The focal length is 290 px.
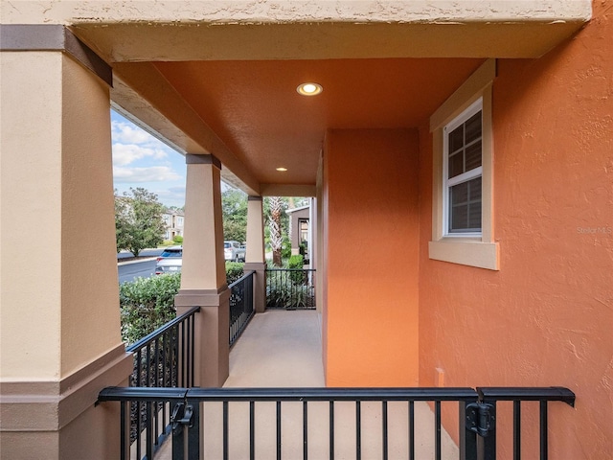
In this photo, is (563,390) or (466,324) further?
(466,324)

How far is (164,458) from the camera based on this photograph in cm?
230

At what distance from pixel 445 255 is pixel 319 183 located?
3663 mm

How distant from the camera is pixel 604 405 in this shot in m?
1.11

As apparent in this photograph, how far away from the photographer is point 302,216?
19234 millimetres

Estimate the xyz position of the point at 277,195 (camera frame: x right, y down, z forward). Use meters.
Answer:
(-0.71, -0.85, 6.98)

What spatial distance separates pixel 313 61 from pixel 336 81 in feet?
1.02

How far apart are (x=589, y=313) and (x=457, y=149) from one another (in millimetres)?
1677

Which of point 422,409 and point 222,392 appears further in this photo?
point 422,409

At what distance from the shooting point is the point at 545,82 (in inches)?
55.7

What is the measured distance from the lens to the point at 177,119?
233cm

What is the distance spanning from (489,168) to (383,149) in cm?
136

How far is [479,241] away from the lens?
2.03 meters

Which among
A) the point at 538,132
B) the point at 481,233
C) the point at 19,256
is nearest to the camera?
the point at 19,256

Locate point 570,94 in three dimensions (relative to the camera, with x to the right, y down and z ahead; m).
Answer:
(1.18, -0.61, 1.28)

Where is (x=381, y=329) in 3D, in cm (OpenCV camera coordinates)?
(81, 106, 307)

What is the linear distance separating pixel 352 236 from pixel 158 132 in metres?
2.10

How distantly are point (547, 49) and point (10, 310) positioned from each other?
8.79 feet

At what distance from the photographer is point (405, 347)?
3068 mm

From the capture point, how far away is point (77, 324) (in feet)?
4.19

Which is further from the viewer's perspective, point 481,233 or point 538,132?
point 481,233

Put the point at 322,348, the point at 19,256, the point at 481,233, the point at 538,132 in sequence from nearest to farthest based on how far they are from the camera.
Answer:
1. the point at 19,256
2. the point at 538,132
3. the point at 481,233
4. the point at 322,348

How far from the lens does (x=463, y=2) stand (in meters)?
1.20
